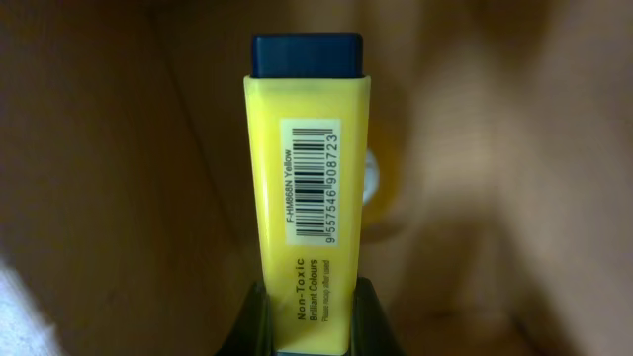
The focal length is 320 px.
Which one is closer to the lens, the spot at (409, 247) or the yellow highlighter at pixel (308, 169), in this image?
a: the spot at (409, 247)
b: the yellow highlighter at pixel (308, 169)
b
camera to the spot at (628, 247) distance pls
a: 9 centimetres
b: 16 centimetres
b
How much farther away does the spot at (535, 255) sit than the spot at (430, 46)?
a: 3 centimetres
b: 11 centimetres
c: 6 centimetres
a
